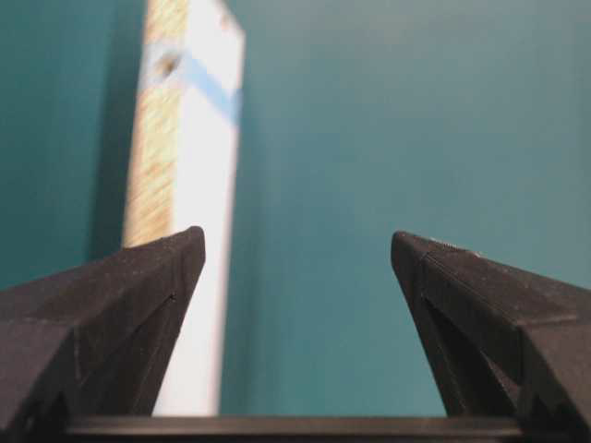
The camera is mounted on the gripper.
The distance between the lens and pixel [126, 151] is 25 centimeters.
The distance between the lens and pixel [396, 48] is 24 centimeters.
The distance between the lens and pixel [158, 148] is 19 centimeters.
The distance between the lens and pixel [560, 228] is 21 centimeters.
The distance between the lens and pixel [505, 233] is 22 centimeters.
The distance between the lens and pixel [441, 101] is 23 centimeters.
